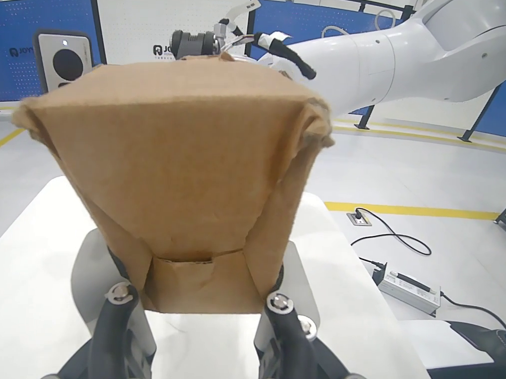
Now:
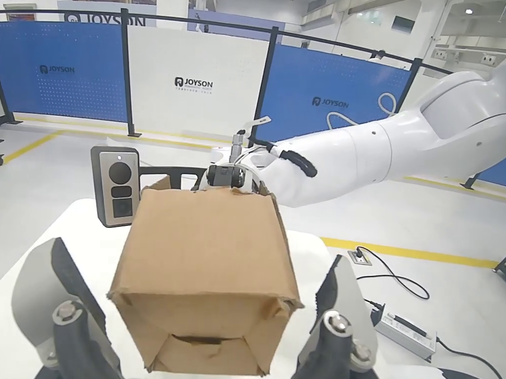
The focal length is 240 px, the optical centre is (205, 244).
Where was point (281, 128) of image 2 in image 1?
hidden
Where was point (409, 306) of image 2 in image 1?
[412, 263]
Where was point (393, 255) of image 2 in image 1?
[392, 213]
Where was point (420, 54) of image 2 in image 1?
[410, 1]
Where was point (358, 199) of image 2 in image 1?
[355, 160]
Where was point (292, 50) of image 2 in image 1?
[277, 4]
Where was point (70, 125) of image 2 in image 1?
hidden
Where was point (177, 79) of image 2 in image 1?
[155, 47]
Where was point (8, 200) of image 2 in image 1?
out of view
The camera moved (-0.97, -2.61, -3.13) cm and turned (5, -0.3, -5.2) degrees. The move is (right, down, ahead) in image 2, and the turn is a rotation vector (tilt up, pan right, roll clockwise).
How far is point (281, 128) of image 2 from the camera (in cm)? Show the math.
Same point in image 1: hidden, so can't triangulate
Depth by eye ≈ 260.1 cm
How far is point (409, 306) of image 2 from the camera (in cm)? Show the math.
Same point in image 1: (412, 263)
Lens distortion: too large to triangulate
Depth by eye ≈ 123.7 cm
